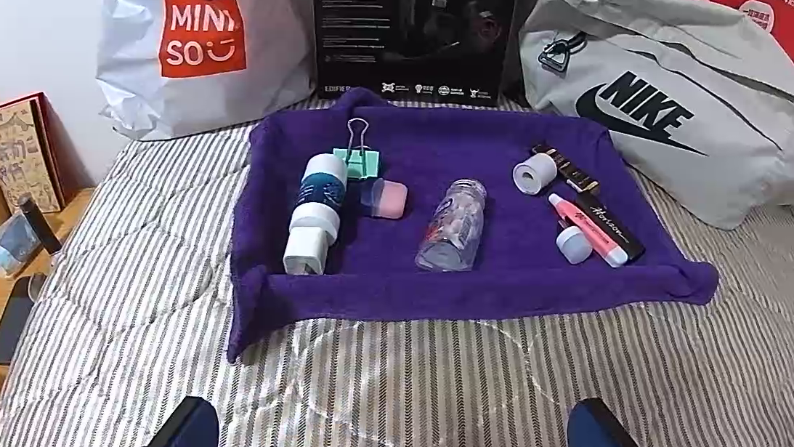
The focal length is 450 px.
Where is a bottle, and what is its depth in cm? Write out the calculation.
Location: (453, 224)
Opposite edges: (431, 219), (482, 236)
Apparent size = sqrt((482 - 431)**2 + (236 - 219)**2) = 54 px
Physical size ~ 3.9 cm
Distance = focal length * physical size / apparent size = 450 * 3.9 / 54 = 32.5 cm
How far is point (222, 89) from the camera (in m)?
0.391
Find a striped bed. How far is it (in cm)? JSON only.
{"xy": [400, 427], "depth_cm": 25.8}
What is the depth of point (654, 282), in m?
0.296
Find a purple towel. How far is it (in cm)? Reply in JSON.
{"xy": [473, 285], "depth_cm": 28.3}
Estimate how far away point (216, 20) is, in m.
0.326
